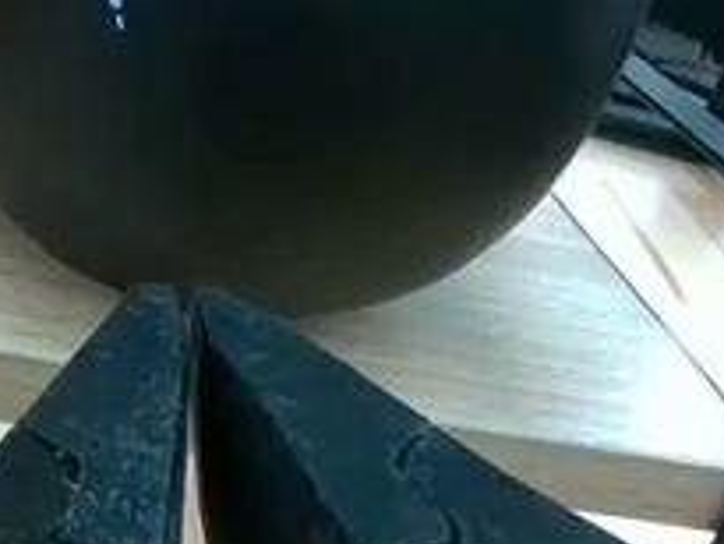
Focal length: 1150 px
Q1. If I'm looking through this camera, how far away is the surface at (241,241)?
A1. 6.6 inches

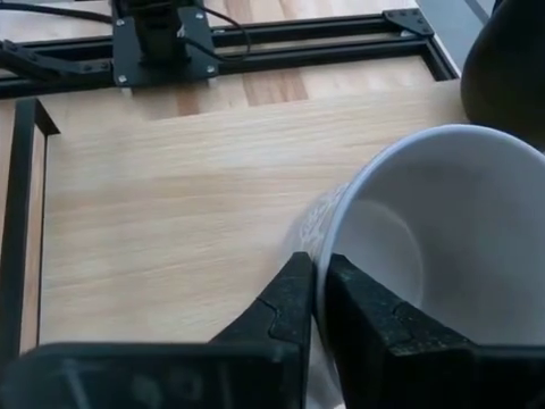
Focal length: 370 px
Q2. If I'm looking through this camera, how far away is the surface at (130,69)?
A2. 17.9 inches

